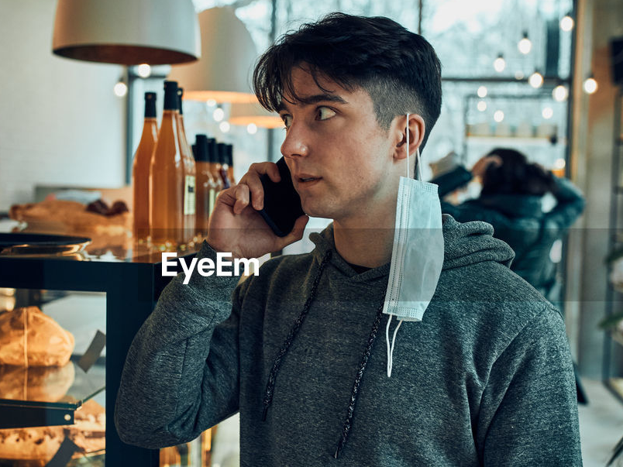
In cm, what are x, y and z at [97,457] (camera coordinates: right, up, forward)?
(-33, -35, 114)

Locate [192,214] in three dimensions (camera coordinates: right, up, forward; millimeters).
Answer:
(-225, 35, 1420)

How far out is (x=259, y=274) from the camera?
1174 millimetres

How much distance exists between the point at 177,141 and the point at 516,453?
0.81 meters

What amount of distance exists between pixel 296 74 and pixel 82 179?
589 cm

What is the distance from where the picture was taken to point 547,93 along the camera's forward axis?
666 cm

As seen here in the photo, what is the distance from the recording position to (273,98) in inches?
42.1

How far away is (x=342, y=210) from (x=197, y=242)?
1.64ft

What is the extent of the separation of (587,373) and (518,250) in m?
5.63

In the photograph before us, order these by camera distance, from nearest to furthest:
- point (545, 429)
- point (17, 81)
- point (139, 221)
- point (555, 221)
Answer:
point (545, 429) < point (139, 221) < point (555, 221) < point (17, 81)

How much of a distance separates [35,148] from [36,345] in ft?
17.1

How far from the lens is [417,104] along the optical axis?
1.00m

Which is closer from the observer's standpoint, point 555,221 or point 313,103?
point 313,103

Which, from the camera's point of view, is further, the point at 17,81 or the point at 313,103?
the point at 17,81

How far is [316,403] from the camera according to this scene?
3.32 ft

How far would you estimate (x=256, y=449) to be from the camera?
1095mm

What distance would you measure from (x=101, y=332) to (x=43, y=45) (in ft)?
18.3

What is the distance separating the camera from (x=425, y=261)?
922 mm

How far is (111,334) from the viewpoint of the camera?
104 centimetres

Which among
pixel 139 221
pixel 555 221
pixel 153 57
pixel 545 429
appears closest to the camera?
pixel 545 429

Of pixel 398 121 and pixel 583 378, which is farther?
pixel 583 378

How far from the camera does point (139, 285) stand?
3.35ft

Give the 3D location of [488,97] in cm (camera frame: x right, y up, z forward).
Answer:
(153, 117, 664)
